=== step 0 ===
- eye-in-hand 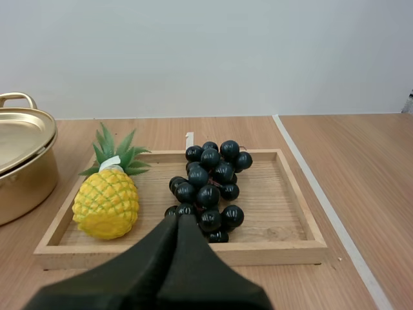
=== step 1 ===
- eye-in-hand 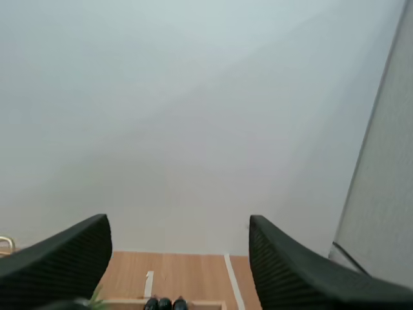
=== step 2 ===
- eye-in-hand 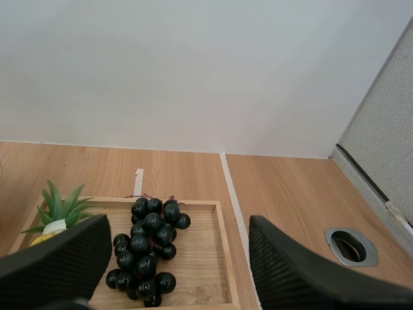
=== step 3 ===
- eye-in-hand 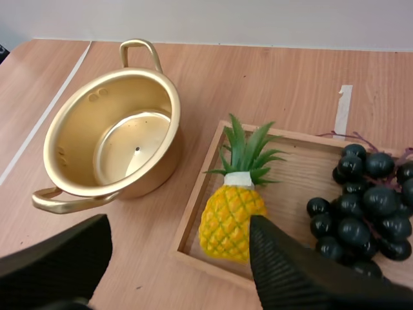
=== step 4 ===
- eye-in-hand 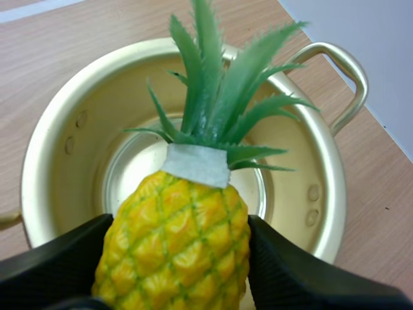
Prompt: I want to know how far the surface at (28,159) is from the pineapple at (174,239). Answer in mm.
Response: Approximately 88 millimetres.

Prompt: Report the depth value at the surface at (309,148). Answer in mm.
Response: Approximately 146 millimetres.

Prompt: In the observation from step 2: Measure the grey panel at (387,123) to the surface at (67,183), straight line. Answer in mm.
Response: Approximately 568 millimetres.

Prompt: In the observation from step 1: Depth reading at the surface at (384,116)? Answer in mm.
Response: Approximately 490 millimetres.

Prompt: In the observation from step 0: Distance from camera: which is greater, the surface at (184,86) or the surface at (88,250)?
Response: The surface at (184,86).

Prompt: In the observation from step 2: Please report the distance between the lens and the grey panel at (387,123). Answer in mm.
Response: Approximately 452 millimetres.

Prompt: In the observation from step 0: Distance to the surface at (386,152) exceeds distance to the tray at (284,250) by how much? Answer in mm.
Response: Approximately 163 millimetres.

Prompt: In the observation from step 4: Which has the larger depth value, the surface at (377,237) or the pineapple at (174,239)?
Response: The surface at (377,237).

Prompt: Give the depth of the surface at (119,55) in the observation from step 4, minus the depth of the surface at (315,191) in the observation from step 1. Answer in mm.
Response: -412 millimetres.

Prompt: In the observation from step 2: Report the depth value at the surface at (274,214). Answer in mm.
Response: Approximately 425 millimetres.

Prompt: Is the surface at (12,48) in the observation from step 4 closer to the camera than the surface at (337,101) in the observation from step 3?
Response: Yes.

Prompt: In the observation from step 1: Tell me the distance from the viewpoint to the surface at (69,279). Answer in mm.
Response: Approximately 83 millimetres.

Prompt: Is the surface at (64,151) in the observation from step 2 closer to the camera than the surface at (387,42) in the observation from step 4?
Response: No.

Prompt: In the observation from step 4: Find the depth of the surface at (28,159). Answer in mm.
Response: Approximately 116 millimetres.

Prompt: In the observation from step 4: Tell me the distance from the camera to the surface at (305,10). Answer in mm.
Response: Approximately 261 millimetres.

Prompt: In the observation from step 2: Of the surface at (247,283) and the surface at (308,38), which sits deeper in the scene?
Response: The surface at (308,38).

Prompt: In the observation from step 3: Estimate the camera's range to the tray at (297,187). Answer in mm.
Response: Approximately 253 millimetres.

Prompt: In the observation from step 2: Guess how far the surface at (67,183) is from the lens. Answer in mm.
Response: Approximately 403 millimetres.

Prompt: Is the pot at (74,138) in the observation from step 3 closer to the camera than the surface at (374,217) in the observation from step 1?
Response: Yes.

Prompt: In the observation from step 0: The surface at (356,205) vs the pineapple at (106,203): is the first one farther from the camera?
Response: Yes.

